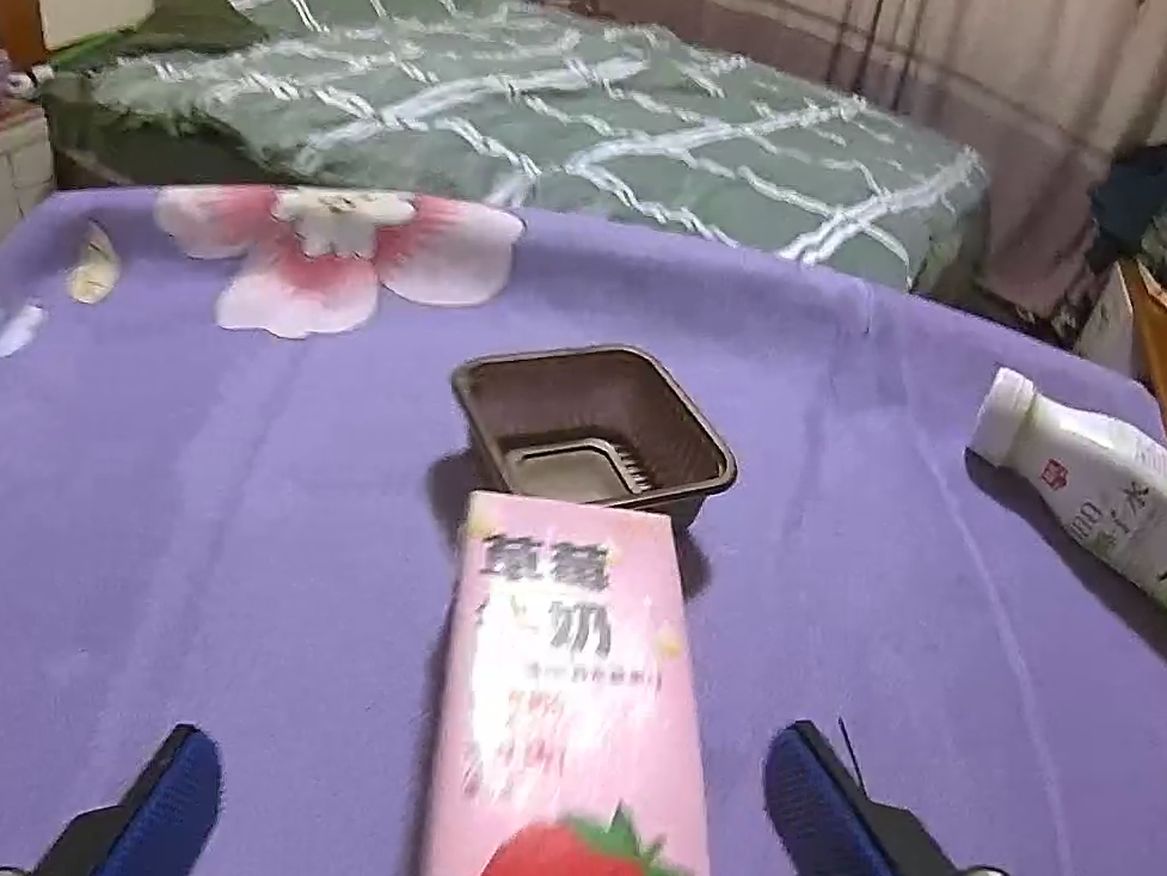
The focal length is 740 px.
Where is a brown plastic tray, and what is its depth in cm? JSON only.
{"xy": [593, 436], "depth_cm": 24.0}
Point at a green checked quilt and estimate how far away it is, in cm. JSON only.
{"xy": [491, 78], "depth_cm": 114.4}
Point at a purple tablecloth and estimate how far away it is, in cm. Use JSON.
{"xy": [73, 592], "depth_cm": 18.1}
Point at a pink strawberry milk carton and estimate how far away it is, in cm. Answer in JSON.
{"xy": [563, 783], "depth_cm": 11.9}
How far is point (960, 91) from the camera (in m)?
1.894
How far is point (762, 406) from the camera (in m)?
0.262
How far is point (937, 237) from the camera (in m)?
1.010
